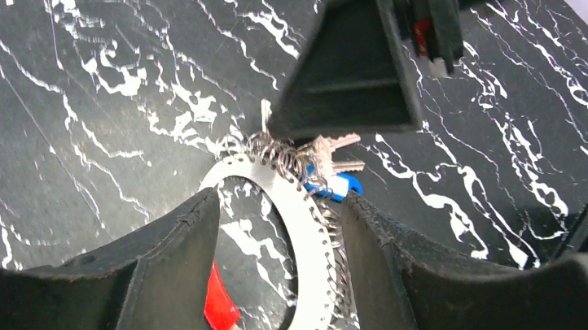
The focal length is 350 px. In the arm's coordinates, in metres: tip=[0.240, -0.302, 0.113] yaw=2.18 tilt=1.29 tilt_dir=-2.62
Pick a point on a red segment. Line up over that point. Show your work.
Red segment: at (222, 314)
Spot straight below the gripper: (237, 235)
Offset right in the image ≈ -0.008 m
Offset up in the image ≈ -0.048 m
Image right, in the arm's axes = (cos(yaw), sin(yaw)) = (cos(2.18), sin(2.18)) = (-0.572, 0.820)
Image up, in the arm's axes = (-sin(yaw), cos(yaw)) = (-0.820, -0.572)
Move = offset right × image right + offset up × image up = -0.008 × (-0.572, 0.820) + (-0.048) × (-0.820, -0.572) = (0.044, 0.021) m
Goal = tip + move = (0.240, -0.302) + (0.044, 0.021) = (0.284, -0.281) m
Distance to move = √(0.044² + 0.021²) = 0.049 m
Lined up to begin with (within 0.02 m)? 0.049 ≥ 0.02, so no
